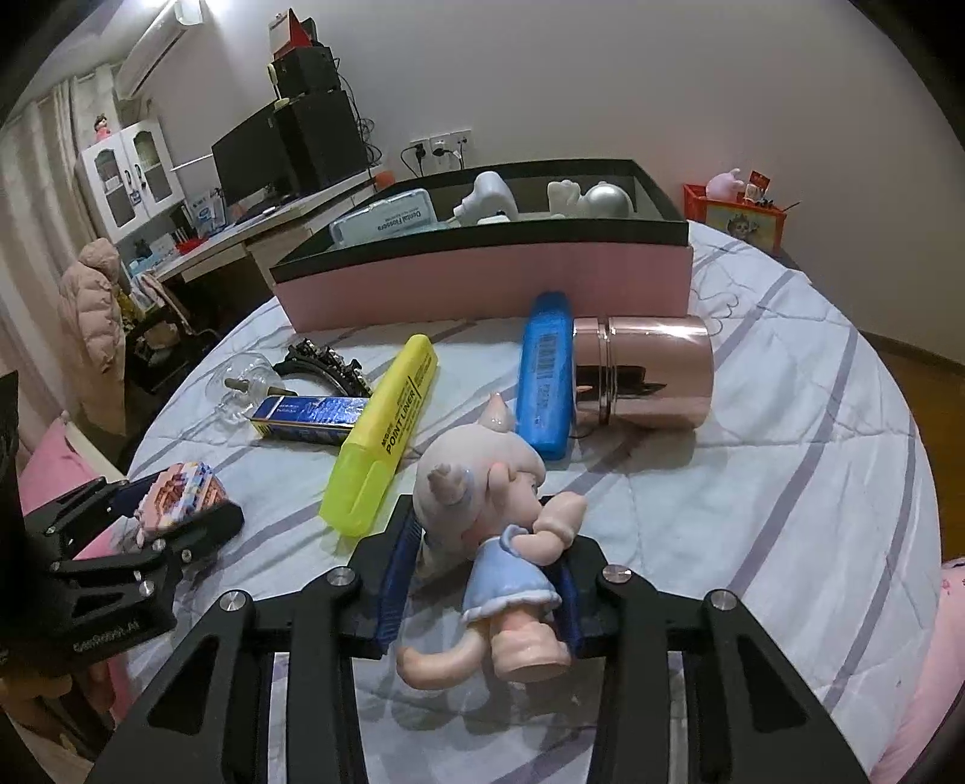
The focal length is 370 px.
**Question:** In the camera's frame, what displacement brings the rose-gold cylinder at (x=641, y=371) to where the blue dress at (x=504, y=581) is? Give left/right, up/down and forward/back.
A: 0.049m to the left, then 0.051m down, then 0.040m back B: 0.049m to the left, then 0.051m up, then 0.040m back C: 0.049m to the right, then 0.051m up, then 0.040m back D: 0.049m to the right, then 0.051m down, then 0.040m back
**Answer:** A

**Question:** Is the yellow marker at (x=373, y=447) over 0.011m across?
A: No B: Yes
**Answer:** B

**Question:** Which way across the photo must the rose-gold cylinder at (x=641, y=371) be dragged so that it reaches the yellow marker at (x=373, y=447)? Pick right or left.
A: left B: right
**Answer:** A

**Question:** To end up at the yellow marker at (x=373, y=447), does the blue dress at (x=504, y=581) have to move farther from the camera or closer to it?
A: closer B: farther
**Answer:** B

